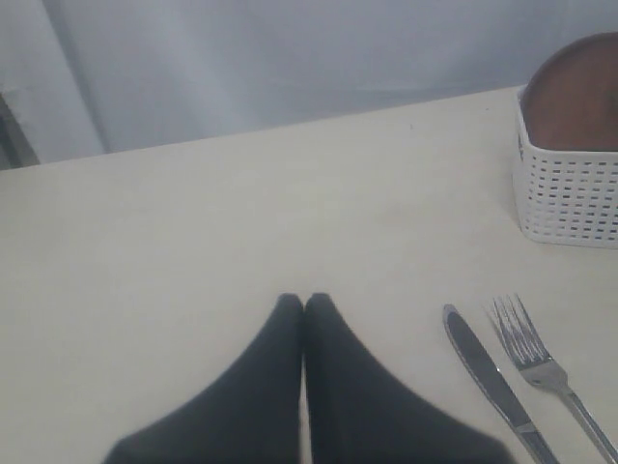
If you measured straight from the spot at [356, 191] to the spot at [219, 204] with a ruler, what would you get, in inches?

The distance is about 5.9 inches.

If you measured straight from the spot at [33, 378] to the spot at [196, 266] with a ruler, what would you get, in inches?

The distance is about 5.9 inches.

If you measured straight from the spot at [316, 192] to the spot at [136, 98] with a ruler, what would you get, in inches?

The distance is about 15.0 inches.

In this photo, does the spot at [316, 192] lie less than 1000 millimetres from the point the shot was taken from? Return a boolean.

True

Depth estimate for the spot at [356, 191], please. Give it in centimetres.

About 50.8 centimetres.

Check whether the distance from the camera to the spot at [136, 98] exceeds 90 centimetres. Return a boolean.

False

